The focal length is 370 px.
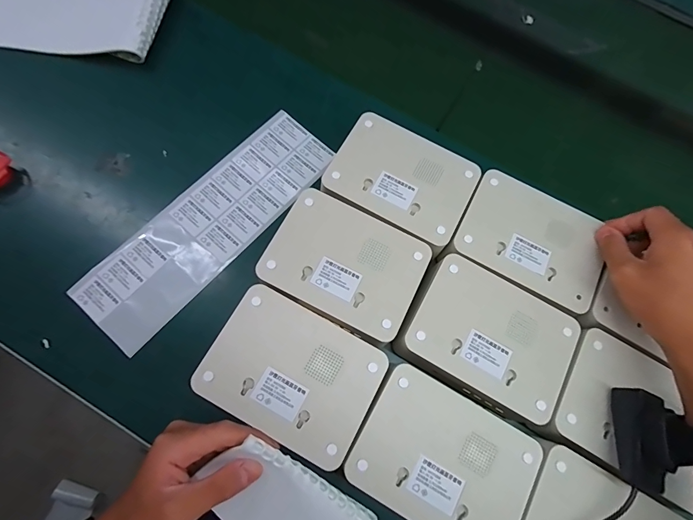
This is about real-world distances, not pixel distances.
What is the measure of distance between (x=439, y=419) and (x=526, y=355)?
0.323 ft

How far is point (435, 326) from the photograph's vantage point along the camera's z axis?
32.6 cm

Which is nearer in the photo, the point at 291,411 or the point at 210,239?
the point at 291,411

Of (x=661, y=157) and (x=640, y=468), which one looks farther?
(x=661, y=157)

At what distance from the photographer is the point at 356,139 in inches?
14.83

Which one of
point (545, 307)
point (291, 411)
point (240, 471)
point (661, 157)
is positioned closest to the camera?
point (240, 471)

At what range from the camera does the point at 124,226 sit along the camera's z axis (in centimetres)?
38.3

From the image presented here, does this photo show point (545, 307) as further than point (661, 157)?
No

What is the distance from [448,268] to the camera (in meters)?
0.343

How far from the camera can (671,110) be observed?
0.842m

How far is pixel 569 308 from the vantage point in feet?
1.123

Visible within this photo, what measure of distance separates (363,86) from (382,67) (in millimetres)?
35

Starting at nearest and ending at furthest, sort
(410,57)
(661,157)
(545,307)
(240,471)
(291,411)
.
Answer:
(240,471) < (291,411) < (545,307) < (410,57) < (661,157)

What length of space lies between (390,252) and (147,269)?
244 millimetres

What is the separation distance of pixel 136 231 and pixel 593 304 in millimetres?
460

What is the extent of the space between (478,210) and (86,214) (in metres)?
0.402

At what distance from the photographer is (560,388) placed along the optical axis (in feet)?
1.047

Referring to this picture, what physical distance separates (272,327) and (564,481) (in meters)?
0.267

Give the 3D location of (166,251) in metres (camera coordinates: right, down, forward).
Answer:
(-0.186, -0.009, 0.379)

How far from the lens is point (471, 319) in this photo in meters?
0.331

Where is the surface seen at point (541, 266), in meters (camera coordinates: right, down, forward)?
(0.186, 0.006, 0.350)

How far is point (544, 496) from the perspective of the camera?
0.292 metres

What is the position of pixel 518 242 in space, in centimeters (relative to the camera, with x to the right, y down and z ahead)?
(16.7, -1.8, 35.6)
